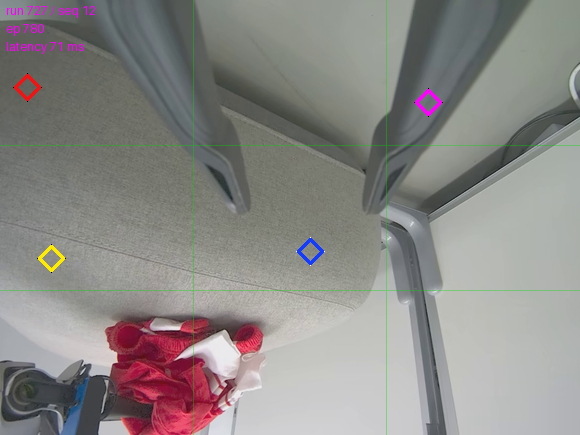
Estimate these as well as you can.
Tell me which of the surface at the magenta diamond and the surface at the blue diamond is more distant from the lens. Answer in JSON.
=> {"answer": "surface at the blue diamond"}
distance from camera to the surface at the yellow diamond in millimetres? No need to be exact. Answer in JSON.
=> {"answer_mm": 279}
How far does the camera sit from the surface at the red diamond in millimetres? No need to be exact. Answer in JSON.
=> {"answer_mm": 280}
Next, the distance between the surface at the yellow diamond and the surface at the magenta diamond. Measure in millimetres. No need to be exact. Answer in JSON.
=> {"answer_mm": 340}
